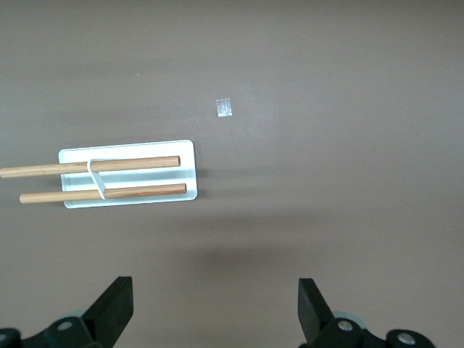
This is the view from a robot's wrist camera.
The gap between the jaw tips and the small white scrap is about 15 inches.
